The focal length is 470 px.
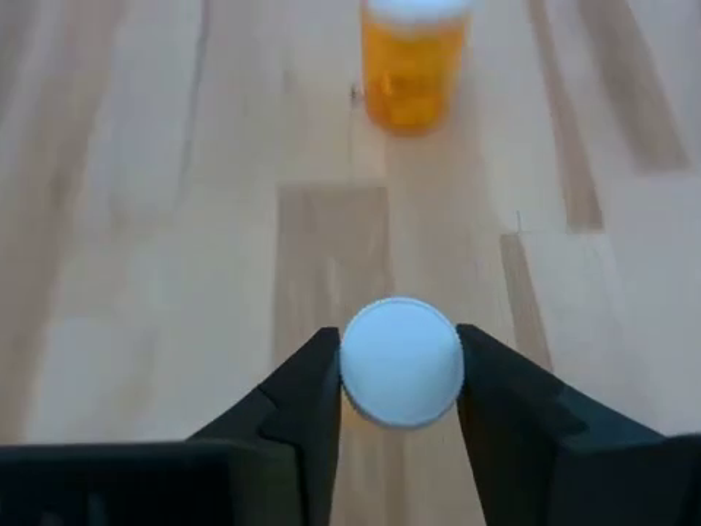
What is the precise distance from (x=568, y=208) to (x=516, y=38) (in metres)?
0.098

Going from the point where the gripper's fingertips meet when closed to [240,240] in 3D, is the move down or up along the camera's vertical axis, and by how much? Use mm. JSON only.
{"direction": "up", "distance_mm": 29}

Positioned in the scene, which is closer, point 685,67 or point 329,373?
point 329,373

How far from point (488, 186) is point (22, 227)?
20.0 centimetres

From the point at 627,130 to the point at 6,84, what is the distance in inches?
11.72

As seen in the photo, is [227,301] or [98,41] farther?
[98,41]

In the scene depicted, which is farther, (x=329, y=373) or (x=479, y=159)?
(x=479, y=159)

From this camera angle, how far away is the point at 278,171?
0.684 ft

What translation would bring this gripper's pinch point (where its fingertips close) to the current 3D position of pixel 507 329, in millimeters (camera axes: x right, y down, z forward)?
(49, 5, 68)

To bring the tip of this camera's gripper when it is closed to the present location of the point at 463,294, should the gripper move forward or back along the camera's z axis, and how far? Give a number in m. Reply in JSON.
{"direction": "forward", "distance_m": 0.074}

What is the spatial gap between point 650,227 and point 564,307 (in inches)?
2.12

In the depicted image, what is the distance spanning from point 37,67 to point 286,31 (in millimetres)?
127

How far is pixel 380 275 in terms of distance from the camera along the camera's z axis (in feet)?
0.616

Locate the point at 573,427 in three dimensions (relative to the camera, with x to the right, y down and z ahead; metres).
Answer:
(0.029, 0.022, 0.062)

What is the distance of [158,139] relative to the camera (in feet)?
0.711

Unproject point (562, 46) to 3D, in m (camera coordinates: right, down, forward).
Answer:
(0.106, -0.108, 0.235)

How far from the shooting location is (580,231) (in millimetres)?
194

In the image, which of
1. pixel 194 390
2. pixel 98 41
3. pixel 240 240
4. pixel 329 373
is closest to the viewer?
pixel 329 373

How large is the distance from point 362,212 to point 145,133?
0.357ft

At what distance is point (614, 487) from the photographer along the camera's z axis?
4.9 centimetres

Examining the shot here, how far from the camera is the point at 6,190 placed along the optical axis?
20.7cm

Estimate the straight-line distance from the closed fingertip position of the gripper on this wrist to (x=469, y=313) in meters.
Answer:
0.080

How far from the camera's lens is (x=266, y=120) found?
0.220 metres

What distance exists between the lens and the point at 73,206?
20.3 centimetres

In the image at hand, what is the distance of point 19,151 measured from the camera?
21.6 centimetres

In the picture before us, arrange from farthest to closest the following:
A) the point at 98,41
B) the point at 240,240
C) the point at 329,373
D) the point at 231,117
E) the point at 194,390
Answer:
the point at 98,41, the point at 231,117, the point at 240,240, the point at 194,390, the point at 329,373

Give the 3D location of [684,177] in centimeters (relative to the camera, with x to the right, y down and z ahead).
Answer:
(14.4, -3.7, 20.3)
